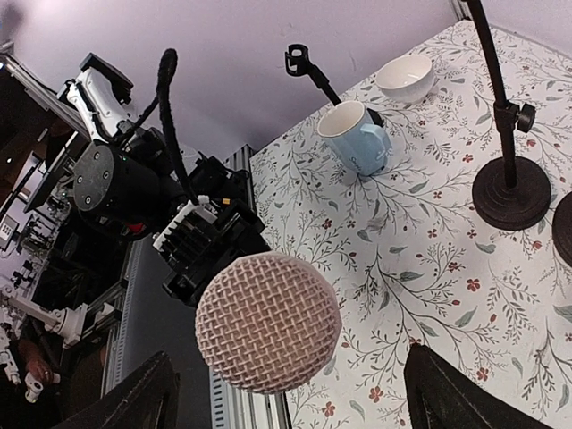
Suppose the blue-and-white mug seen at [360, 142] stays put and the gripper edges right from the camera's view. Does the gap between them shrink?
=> Yes.
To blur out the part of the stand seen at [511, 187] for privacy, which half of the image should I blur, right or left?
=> Right.
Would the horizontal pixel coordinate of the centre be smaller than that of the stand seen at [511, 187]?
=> Yes.
